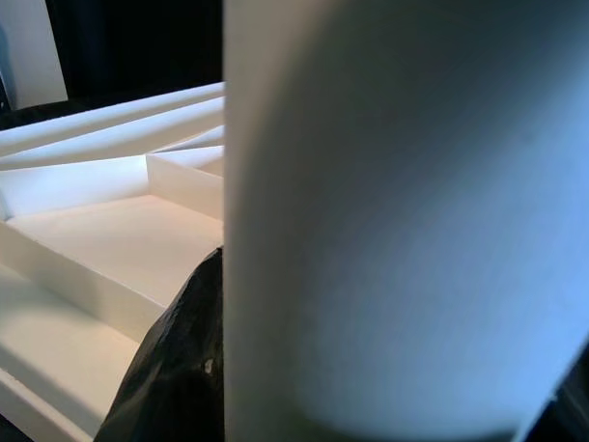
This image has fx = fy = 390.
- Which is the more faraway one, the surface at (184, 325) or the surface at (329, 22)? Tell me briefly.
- The surface at (184, 325) is further.
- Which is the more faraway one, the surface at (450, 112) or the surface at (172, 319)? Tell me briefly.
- The surface at (172, 319) is further.
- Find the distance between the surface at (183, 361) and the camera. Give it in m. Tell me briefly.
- Maybe 0.063 meters.
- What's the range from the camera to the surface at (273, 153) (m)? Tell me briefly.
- About 0.051 meters.
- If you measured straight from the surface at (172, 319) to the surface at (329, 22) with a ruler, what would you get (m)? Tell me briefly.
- About 0.054 meters, straight-line.
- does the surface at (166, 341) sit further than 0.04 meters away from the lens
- yep
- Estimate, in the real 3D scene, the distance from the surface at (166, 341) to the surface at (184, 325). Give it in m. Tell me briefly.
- About 0.004 meters.
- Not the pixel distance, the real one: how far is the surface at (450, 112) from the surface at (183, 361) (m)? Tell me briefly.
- Straight line: 0.053 meters.
